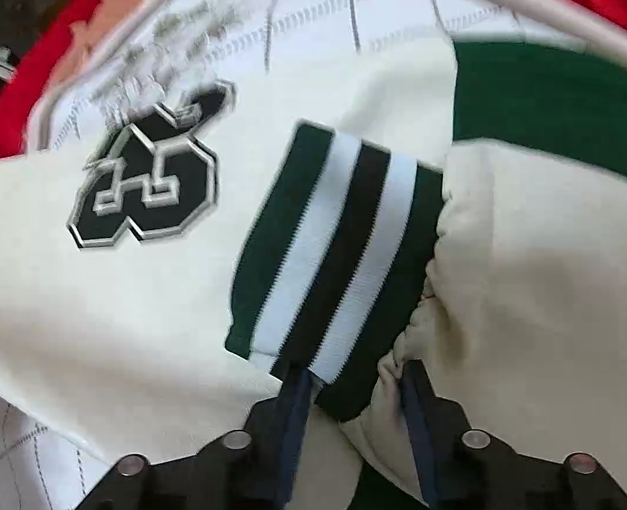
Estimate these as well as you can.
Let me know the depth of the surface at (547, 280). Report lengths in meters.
~0.095 m
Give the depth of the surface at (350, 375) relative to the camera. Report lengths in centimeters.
~9.7 cm
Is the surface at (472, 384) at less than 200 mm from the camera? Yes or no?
yes
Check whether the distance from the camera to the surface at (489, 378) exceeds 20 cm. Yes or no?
no
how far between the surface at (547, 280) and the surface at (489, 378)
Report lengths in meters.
~0.036 m
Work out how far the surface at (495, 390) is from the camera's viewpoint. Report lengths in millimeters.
~90 mm
